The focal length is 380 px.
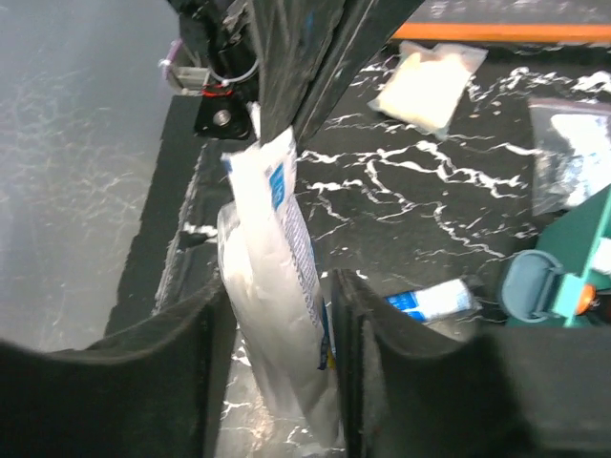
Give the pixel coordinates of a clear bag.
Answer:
(573,153)

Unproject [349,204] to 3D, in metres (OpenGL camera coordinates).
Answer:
(0.046, 0.030, -0.400)

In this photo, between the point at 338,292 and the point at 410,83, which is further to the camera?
the point at 410,83

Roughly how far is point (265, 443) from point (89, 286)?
0.839ft

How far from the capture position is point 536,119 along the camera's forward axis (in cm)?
39.7

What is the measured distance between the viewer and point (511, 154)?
39.0cm

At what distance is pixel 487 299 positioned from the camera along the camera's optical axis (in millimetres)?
353

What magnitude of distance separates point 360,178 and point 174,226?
214mm

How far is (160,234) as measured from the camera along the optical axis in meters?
0.422

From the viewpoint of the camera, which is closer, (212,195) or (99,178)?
(212,195)

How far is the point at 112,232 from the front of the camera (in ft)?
1.420

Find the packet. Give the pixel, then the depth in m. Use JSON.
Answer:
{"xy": [272, 258], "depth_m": 0.100}

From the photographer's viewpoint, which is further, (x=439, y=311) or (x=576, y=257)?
(x=439, y=311)

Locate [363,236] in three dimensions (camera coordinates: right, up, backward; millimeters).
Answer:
(59, -4, -388)

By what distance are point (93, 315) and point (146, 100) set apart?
0.895 feet

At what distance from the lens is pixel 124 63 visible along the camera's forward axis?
1.664 feet

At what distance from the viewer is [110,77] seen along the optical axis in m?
0.504

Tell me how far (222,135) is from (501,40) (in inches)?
13.02

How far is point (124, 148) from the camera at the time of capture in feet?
1.525
